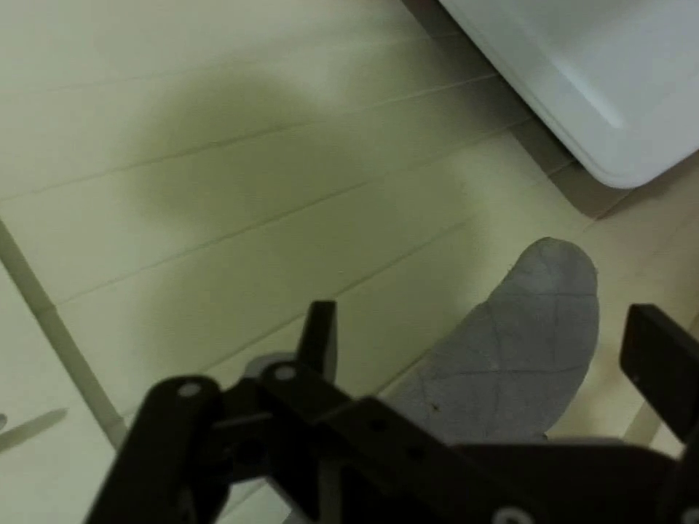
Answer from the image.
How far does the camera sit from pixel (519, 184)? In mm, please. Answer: Roughly 631 mm from the viewpoint.
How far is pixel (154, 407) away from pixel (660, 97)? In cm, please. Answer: It comes to 54.9 cm.
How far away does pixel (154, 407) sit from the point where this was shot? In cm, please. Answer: Depth: 10.4 cm.
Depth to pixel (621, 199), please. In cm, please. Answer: The camera is 71.4 cm from pixel (621, 199).
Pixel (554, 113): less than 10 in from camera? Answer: No.
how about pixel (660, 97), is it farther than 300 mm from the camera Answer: Yes.
